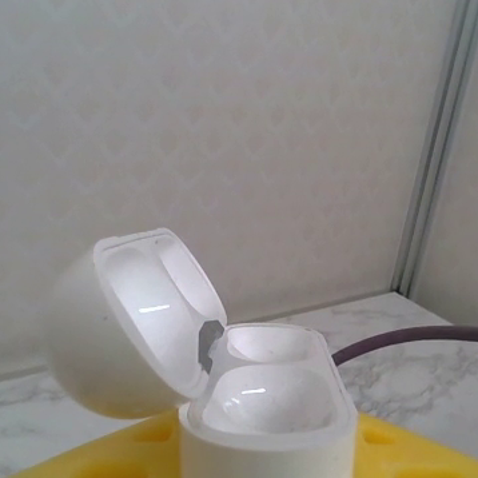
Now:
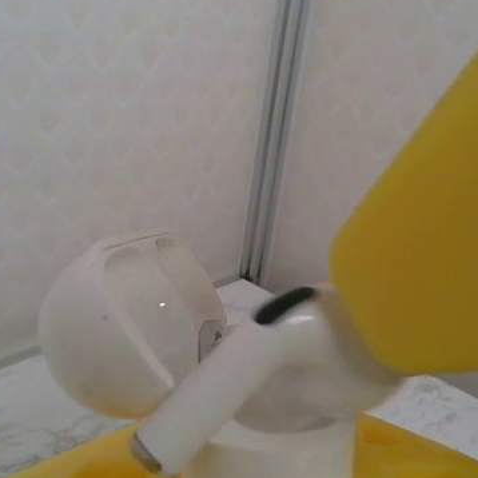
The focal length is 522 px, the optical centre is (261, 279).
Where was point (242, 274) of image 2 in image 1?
[393, 288]
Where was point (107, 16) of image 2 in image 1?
[307, 61]
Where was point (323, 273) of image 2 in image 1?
[472, 289]
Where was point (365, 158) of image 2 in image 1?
out of view
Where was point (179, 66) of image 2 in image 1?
[358, 101]
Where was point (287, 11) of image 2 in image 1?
[455, 53]
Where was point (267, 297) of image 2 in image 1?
[415, 309]
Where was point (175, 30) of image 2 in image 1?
[358, 71]
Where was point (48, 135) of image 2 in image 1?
[253, 154]
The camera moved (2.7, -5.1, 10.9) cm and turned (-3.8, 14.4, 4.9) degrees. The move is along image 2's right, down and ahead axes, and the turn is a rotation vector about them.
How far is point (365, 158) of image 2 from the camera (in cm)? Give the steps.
Match in image 1: out of view, so can't triangulate
Depth by eye ≈ 76.5 cm
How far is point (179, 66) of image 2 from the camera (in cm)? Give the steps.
Match in image 1: (358, 101)
Lens distortion: small
With the camera's turn undone = (358, 101) rotated by (3.8, -14.4, -4.9) degrees = (209, 61)
Shift in x = 209 - 179 = 30 px
Pixels from centre = 209 - 261 = -52 px
Depth = (focal length × move right - pixels from centre × move ahead) / shift = (522 × 2.7 - (-52) × 10.9) / 30 = (1409.4 - (-566.8)) / 30 = 1976.2 / 30 = 65.9 cm
